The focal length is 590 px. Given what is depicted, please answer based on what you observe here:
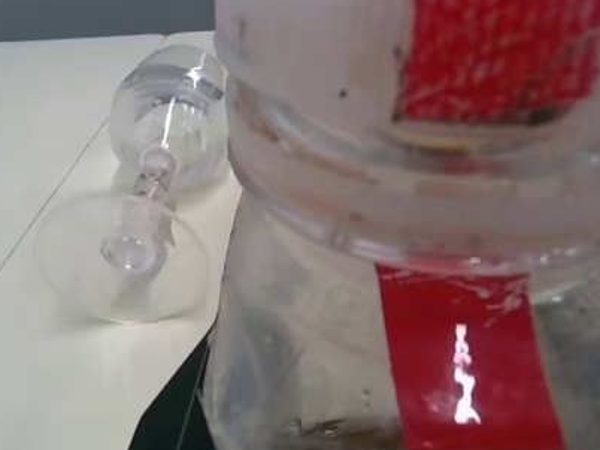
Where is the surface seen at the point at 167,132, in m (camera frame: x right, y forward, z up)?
(-0.074, 0.343, 0.053)

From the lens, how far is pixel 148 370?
26.5cm

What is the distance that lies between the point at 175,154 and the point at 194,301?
94 mm

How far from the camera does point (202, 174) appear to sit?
36.3 cm

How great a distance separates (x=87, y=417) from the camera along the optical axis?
25.0 centimetres

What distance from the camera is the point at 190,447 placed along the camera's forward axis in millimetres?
64

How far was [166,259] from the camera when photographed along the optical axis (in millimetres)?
307

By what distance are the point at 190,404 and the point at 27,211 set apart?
0.348 metres

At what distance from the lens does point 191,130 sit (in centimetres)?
34.8

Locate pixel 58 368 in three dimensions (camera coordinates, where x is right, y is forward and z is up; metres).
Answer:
(-0.108, 0.272, -0.065)

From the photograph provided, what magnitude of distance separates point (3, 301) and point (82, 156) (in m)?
0.147

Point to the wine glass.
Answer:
(148,219)

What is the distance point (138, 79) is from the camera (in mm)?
357

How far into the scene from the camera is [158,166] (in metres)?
0.329

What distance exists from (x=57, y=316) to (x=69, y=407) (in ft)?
0.192
